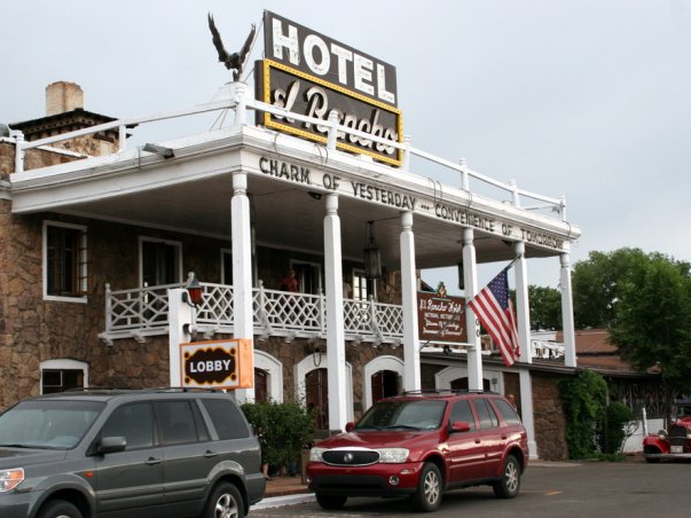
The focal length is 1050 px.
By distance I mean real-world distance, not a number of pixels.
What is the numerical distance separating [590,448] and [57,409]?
65.1ft

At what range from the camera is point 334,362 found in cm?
1965

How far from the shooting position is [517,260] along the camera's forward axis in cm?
2741

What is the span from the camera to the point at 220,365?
17.0m

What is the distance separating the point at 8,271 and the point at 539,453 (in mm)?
14244

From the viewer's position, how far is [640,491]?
1789cm

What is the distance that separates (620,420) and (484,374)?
4358mm

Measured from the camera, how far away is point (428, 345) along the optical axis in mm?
23645

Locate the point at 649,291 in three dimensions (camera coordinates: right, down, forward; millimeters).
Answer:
(10713, 1153, 37515)

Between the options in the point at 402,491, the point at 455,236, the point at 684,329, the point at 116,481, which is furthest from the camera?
the point at 684,329

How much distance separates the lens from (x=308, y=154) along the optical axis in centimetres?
1908

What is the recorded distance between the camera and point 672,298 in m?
36.9

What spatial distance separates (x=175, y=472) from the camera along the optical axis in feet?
37.1

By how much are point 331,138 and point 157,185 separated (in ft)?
11.6

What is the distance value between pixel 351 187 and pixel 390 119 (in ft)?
13.8

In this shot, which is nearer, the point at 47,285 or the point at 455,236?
the point at 47,285

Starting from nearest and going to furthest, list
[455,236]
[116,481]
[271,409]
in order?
1. [116,481]
2. [271,409]
3. [455,236]

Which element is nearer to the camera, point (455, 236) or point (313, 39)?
point (313, 39)

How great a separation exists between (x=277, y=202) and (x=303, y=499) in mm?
6993

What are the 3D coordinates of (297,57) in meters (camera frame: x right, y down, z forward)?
(-0.99, -4.15, 21.57)

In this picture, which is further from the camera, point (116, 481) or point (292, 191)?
point (292, 191)

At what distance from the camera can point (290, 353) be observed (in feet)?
75.8

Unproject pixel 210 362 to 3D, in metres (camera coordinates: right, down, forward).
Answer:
(-2.22, 1.71, 17.13)
